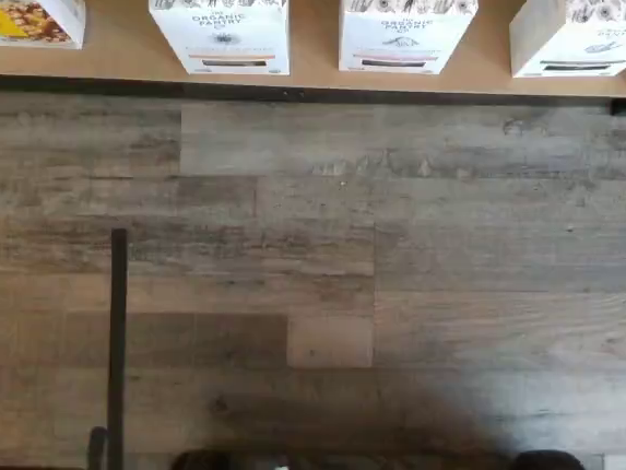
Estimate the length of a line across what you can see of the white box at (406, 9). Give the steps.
Physical size ≈ 12.3 cm
Edges: (341, 9), (476, 9)
Size in the image = 476 - 341 = 135 px
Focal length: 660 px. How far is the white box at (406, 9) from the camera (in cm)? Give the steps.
Distance = focal length × physical size / size in the image = 660 × 12.3 / 135 = 60.1 cm
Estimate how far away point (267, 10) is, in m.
0.60
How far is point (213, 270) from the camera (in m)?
0.82
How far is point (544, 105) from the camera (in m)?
0.85
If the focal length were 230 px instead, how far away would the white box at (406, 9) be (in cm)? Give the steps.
Distance = focal length × physical size / size in the image = 230 × 12.3 / 135 = 21.0 cm
